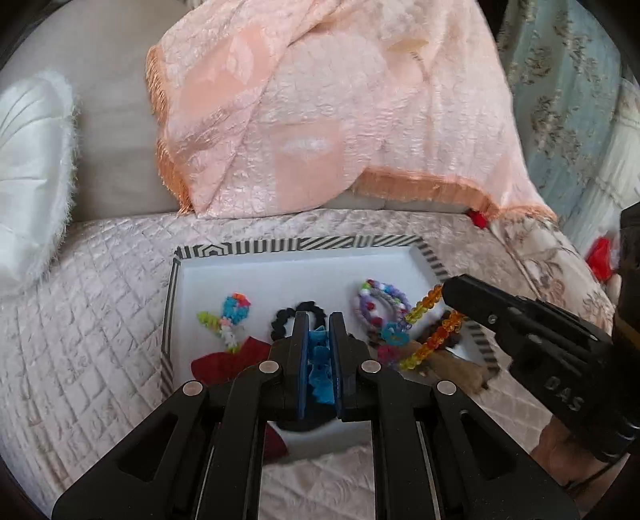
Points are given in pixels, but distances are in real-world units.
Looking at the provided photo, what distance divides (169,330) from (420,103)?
0.45 m

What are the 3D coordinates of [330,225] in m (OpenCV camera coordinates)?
(0.021, -0.059, 0.386)

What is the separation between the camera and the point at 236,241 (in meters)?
0.27

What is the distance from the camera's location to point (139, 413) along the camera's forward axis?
0.15 m

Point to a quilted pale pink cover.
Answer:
[92,304]

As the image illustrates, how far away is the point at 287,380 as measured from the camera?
76 millimetres

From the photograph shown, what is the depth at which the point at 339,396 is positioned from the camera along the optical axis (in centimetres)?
7.1

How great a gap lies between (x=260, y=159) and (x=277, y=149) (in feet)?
0.09

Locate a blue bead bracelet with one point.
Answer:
(320, 362)

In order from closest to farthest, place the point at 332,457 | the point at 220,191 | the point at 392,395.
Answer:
the point at 392,395
the point at 332,457
the point at 220,191

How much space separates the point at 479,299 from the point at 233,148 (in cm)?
33.3

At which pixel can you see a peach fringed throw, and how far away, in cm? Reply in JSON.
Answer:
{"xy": [320, 120], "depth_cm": 30.5}

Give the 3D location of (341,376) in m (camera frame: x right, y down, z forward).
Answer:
(0.009, 0.038, 0.077)

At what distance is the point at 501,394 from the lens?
21.2cm

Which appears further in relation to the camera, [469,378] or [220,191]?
[220,191]

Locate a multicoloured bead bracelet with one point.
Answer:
(382,300)

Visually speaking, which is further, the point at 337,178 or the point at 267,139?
the point at 337,178

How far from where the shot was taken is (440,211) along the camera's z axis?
49.6 centimetres

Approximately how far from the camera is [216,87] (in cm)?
24.1

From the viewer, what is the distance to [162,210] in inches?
14.32

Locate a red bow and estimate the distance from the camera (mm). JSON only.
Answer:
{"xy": [228, 362], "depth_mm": 185}

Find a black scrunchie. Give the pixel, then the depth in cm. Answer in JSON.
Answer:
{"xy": [286, 316], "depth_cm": 24.5}

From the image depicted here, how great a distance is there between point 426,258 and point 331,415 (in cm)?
24.8
